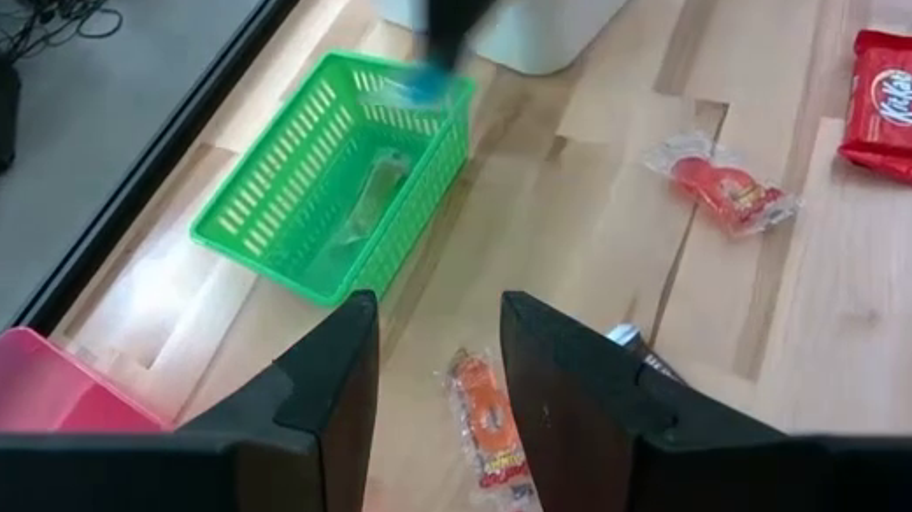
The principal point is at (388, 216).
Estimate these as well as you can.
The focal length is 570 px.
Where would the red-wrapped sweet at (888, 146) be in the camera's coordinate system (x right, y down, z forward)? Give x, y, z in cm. 24.3, -3.4, 27.3
